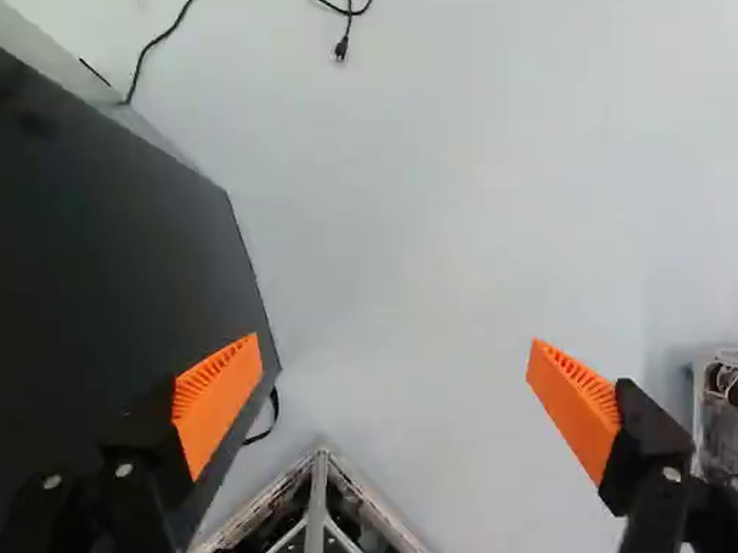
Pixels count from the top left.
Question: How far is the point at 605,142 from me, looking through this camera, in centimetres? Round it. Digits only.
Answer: 96

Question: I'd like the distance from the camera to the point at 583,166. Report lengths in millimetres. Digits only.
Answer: 955

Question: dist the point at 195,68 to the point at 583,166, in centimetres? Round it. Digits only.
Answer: 107

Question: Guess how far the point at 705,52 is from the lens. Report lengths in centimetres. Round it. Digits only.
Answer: 97

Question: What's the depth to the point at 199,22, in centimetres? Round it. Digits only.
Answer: 85

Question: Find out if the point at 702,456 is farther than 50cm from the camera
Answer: yes

